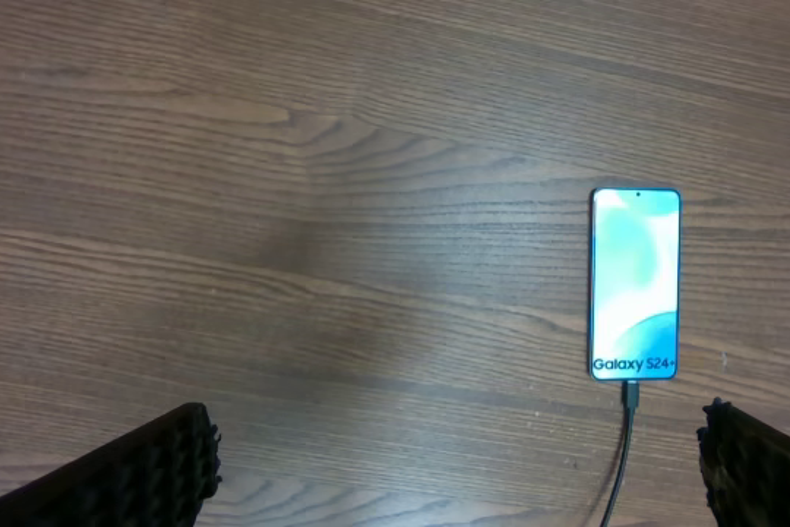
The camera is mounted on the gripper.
From the fingertips, the distance to the phone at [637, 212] comes to 0.338 m.
